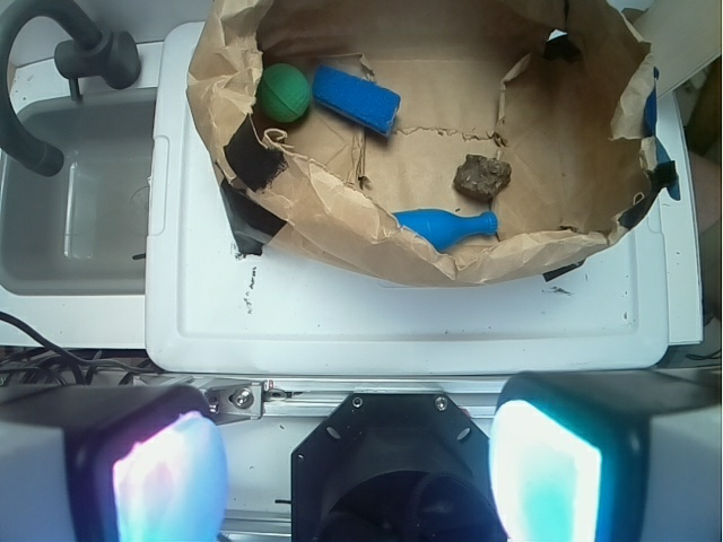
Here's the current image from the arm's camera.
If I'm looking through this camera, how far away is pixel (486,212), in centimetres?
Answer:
26.6
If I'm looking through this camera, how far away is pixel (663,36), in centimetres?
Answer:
24.8
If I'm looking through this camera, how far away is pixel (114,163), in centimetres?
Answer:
37.9
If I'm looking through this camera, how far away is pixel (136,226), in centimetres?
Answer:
37.2
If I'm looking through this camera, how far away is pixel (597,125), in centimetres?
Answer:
25.0
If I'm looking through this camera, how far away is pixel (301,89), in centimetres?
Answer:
26.6
